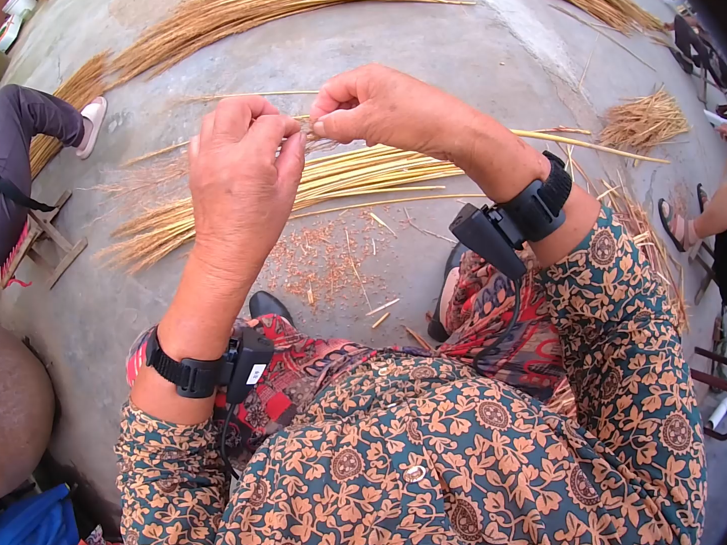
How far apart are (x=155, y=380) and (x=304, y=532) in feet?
0.520

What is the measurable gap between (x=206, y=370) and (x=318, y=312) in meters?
0.487

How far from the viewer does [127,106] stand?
0.668 metres

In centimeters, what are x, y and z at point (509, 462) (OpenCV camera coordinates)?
(9.4, 11.1, 14.6)

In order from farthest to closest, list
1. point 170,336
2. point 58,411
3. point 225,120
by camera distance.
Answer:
point 58,411, point 170,336, point 225,120

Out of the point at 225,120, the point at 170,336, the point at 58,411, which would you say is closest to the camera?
the point at 225,120

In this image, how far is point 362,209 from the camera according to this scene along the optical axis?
695mm

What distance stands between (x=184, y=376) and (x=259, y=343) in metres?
0.073

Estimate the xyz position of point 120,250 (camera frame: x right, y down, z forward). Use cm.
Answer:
(-62.9, -7.0, 62.8)

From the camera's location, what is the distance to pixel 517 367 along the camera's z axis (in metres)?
0.307

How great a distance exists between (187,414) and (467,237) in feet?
0.862

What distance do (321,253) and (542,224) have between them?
1.796 ft

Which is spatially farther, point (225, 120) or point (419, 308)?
point (419, 308)

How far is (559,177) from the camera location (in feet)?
0.581

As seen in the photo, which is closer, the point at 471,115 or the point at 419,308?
the point at 471,115

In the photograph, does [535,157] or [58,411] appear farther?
[58,411]

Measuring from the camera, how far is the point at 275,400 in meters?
0.340

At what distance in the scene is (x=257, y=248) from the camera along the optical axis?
192 millimetres

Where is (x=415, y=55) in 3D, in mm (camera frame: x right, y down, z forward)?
(169, -613, 713)

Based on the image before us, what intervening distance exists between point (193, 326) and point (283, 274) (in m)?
0.503

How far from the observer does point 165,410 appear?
0.189m

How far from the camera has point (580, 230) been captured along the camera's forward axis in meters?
0.181

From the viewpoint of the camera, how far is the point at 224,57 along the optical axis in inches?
26.93
